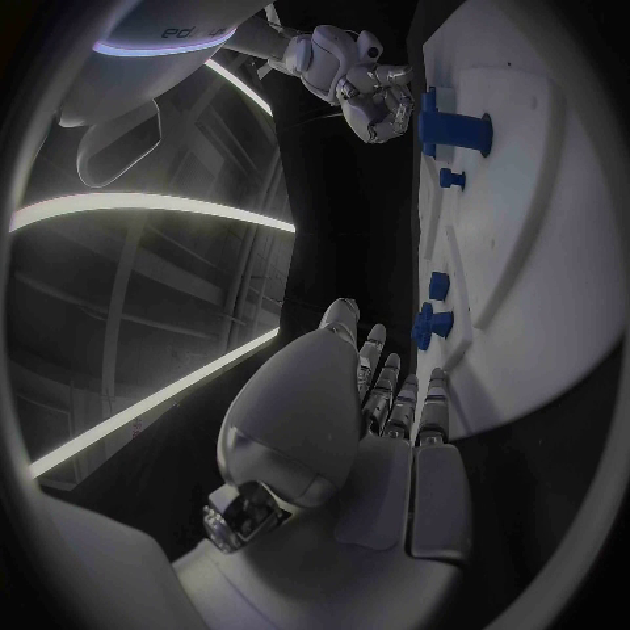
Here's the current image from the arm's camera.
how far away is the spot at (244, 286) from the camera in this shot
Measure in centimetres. 222.0 centimetres
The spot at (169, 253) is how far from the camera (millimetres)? 1495 millimetres
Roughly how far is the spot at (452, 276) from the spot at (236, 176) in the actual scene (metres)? 2.793 metres
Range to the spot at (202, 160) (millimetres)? 1577 millimetres
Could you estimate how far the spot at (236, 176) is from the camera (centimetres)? 207.0 centimetres
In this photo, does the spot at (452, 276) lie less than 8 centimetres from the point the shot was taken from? No
